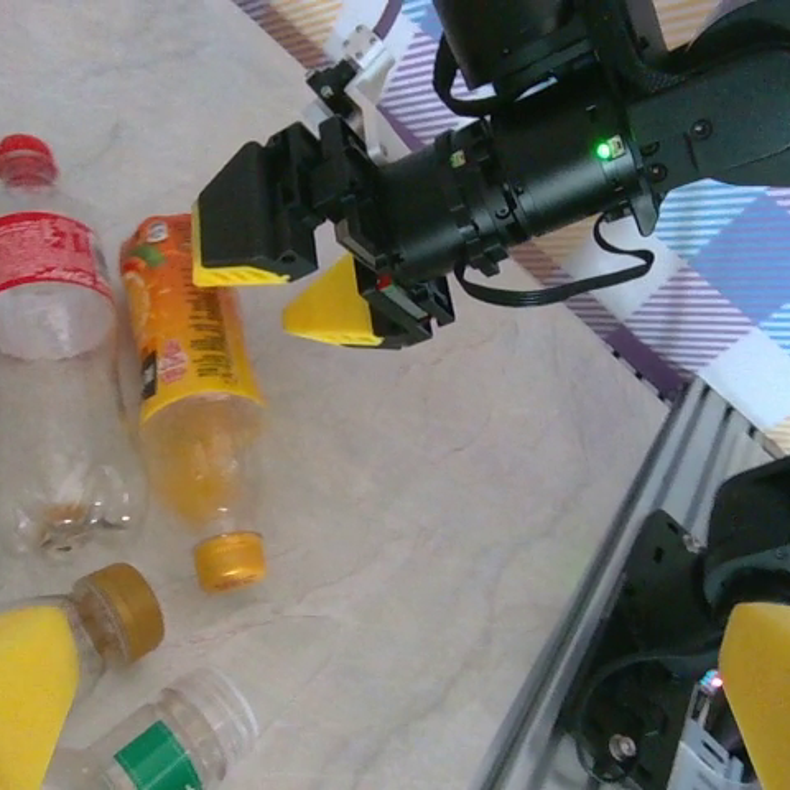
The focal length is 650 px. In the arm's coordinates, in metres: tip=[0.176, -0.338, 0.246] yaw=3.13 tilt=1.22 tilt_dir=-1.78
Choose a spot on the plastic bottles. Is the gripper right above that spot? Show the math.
Plastic bottles: at (122, 609)
Spot straight below the gripper: below the picture
Error right in the picture ~ -0.026 m
Error up in the picture ~ 0.068 m
Picture right, in the arm's axes = (cos(yaw), sin(yaw)) = (cos(3.13), sin(3.13)) = (-1.000, 0.012)
Picture up, in the arm's axes = (-sin(yaw), cos(yaw)) = (-0.012, -1.000)
Move = error right * picture right + error up * picture up = -0.026 * (-1.000, 0.012) + 0.068 * (-0.012, -1.000) = (0.025, -0.068) m
Target = tip + move = (0.176, -0.338) + (0.025, -0.068) = (0.201, -0.406) m
Length of the move = sqrt(0.025**2 + (-0.068)**2) = 0.072 m
Lined up (within 0.02 m)? 0.072 >= 0.02, so no
